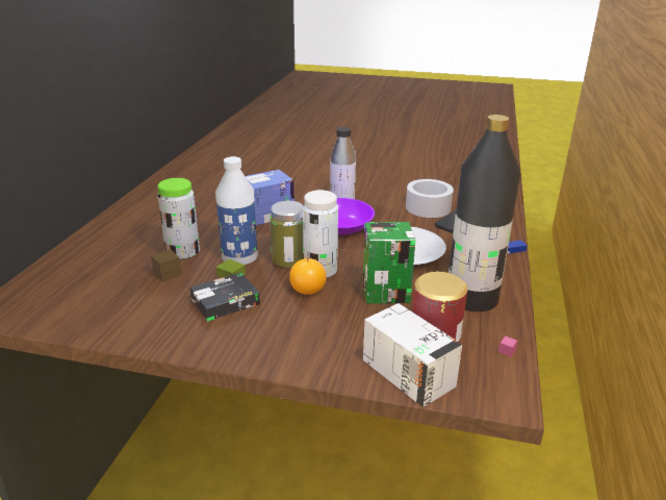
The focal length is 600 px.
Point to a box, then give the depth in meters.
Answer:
[388,261], 0.958 meters

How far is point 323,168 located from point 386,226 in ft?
1.94

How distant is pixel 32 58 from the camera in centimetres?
103.7

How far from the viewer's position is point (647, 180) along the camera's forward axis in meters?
1.31

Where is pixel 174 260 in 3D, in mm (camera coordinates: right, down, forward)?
(-278, 19, 1048)

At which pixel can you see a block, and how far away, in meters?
(508, 346), 0.873 meters

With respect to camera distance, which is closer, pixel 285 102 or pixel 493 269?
pixel 493 269

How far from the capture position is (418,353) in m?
0.77

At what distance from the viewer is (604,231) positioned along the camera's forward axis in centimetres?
165.0

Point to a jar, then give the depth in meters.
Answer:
(286, 233), 1.053 meters

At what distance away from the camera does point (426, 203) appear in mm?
1271

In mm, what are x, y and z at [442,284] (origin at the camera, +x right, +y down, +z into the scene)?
(155, 49, 845)

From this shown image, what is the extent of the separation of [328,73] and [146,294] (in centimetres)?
167.9

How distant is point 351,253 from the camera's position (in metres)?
1.14

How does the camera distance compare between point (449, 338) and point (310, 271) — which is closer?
point (449, 338)

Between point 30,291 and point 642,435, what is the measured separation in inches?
45.36

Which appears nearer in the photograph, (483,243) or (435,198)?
(483,243)

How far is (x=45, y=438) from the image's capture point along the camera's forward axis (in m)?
1.20

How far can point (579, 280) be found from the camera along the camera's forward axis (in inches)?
74.60

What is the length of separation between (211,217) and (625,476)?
1006 mm
